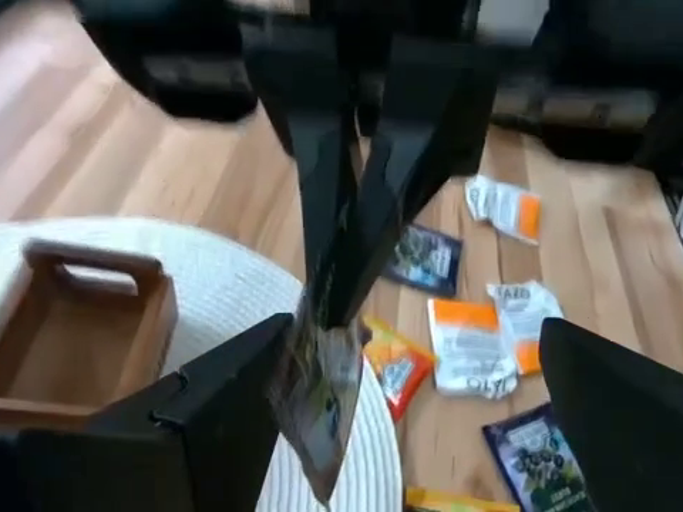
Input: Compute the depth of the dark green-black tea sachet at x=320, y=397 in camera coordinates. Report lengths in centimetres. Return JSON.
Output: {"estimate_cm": 12.1}
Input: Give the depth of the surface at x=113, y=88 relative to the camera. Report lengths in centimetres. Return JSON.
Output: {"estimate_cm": 43.4}
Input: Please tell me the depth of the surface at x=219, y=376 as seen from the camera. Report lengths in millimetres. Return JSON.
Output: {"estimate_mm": 75}
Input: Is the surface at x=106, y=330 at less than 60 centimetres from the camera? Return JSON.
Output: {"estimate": true}
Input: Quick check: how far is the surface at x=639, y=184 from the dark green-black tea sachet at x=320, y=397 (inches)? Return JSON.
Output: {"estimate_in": 21.8}
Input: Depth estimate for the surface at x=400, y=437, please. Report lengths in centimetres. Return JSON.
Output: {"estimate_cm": 29.8}
